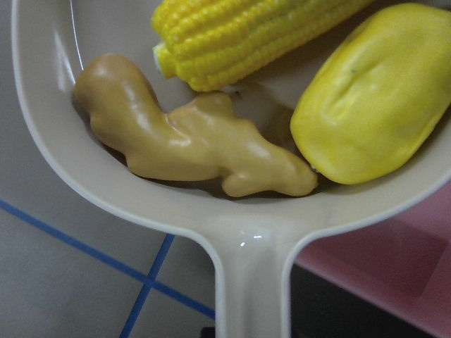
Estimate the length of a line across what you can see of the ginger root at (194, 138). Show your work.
Real size ≈ 12.6 cm
Edges: (74, 95), (316, 183)
Apparent size = √((316 - 74)² + (183 - 95)²) = 258 px
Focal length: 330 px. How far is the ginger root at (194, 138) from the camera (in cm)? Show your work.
Depth = focal length × real size / apparent size = 330 × 12.6 / 258 = 16.1 cm
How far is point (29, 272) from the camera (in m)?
0.410
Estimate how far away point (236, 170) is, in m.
0.156
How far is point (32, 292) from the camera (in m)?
0.408
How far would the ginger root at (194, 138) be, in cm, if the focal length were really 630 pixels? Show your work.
Depth = focal length × real size / apparent size = 630 × 12.6 / 258 = 30.8 cm
